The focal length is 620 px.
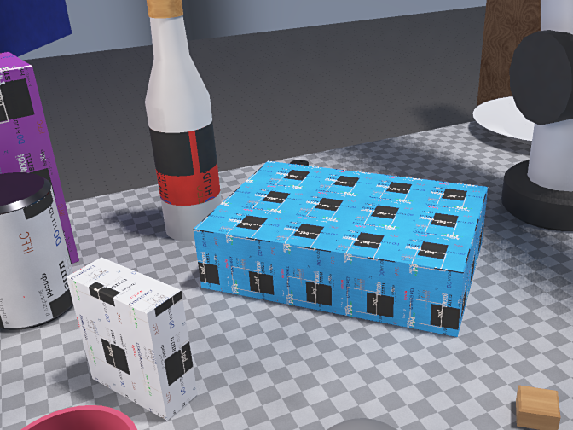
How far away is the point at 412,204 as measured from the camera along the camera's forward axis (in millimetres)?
547

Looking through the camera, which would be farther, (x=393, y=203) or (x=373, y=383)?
(x=393, y=203)

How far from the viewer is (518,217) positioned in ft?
2.077

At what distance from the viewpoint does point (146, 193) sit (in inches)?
29.16

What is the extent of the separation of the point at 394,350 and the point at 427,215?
0.406 feet

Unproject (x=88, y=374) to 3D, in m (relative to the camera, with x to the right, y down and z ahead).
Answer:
(-0.145, 0.116, 0.466)

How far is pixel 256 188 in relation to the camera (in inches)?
23.29

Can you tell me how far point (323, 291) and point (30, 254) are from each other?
0.229 metres

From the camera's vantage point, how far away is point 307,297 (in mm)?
515

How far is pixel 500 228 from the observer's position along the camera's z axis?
2.043ft

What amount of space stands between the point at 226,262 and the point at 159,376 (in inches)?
5.83

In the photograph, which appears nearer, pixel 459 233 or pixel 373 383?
pixel 373 383

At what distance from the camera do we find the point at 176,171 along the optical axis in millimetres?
599

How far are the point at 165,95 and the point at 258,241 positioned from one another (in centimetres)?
16.6

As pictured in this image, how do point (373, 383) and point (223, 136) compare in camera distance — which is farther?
point (223, 136)

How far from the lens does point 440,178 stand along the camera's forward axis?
73.5 cm

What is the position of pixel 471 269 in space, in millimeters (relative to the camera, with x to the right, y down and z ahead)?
(157, 46, 520)
